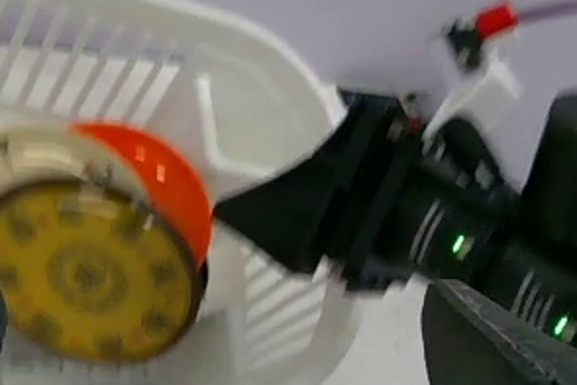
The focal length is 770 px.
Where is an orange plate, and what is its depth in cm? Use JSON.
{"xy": [175, 185], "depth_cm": 56.6}
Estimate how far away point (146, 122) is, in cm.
66.5
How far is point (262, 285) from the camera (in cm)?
62.8
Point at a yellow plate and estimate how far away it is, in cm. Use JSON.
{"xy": [97, 274], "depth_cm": 48.3}
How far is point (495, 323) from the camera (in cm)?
11.6
